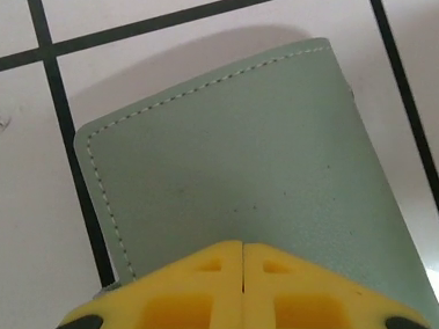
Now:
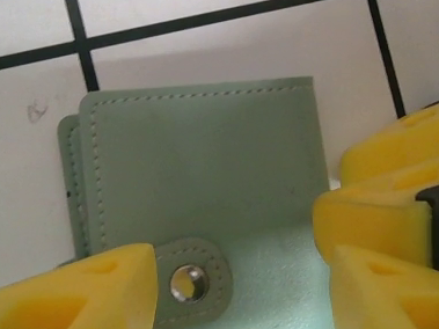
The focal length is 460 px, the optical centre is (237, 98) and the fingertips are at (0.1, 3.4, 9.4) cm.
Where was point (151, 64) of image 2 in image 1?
[122, 68]
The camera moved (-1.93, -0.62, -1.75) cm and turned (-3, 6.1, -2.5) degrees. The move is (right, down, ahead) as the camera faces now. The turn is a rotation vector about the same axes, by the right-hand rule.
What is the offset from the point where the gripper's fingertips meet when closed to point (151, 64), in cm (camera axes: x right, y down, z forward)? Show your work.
Match in image 1: (122, 68)
Lens distortion: small
Without the rotation = (122, 68) rotated by (3, -6.1, 2.5) degrees = (70, 36)
Shift in x = 70 - 151 = -81 px
Pixels from centre = 70 - 237 = -167 px
Depth = (focal length * move right - pixels from centre * move ahead) / shift = (460 * (-1.93) - (-167) * (-1.75)) / (-81) = (-887.8 - 292.25) / (-81) = -1180.05 / (-81) = 14.6 cm
Right of the camera = (x - centre x) * depth / focal length = (151 - 237) * 14.6 / 460 = -2.7 cm
Down from the camera = (y - centre y) * depth / focal length = (64 - 98) * 14.6 / 460 = -1.1 cm
From the fingertips = (right, down, depth) - fingertips = (-2.7, -1.1, 14.6) - (0.1, 3.4, 9.4) = (-2.8, -4.5, 5.2) cm
If I closed now, would that point be between the fingertips? no
